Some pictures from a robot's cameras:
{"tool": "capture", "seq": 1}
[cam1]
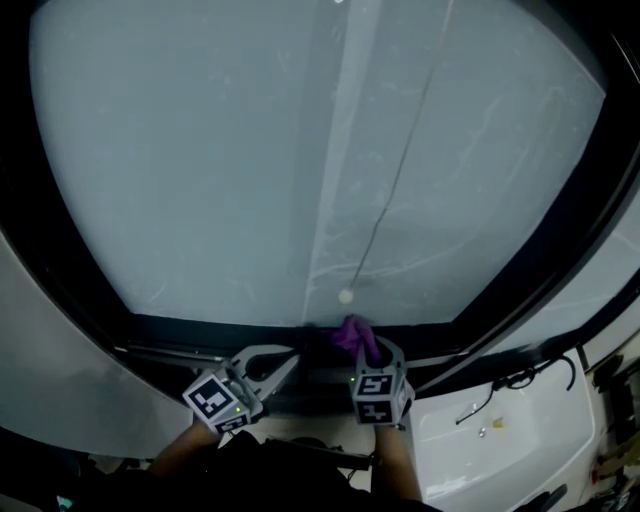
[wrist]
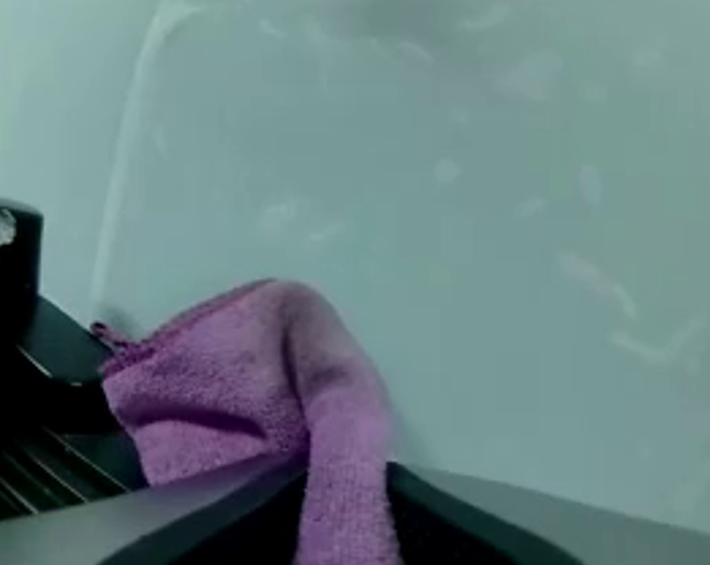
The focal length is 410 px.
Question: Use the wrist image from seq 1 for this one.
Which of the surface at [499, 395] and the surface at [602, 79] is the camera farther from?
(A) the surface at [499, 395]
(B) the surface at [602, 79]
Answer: A

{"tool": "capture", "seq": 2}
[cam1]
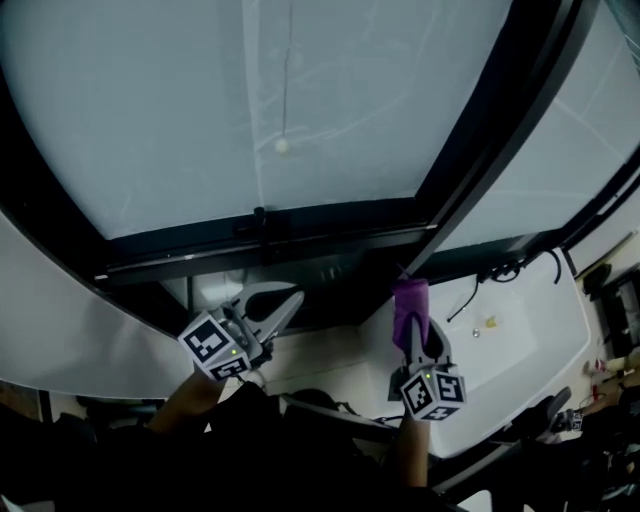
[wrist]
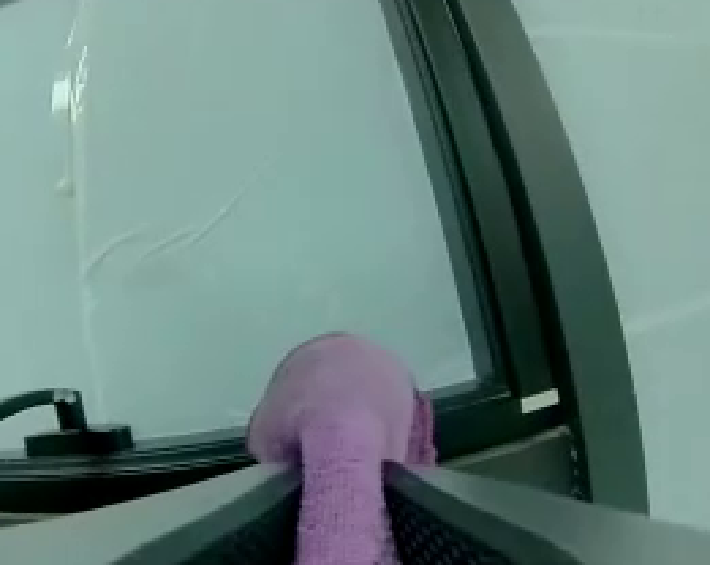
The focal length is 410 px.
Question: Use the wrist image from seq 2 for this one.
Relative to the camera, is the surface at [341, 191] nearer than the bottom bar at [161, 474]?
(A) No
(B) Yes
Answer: A

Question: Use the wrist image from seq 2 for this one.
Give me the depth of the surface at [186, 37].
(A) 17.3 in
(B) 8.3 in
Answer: A

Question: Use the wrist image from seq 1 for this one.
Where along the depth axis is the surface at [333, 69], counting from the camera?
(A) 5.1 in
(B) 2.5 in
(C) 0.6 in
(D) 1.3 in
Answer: A

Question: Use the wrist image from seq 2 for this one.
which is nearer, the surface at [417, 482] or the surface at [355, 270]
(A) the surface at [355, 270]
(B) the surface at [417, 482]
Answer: B

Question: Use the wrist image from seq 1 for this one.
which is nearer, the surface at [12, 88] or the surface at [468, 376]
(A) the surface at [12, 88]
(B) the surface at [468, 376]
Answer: B

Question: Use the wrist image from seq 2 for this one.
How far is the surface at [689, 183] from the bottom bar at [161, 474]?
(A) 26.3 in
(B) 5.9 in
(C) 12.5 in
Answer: A

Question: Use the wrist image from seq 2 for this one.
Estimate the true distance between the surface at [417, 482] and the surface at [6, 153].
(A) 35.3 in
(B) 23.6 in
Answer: B

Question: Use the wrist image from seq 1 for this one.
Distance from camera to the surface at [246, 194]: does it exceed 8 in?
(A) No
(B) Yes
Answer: A

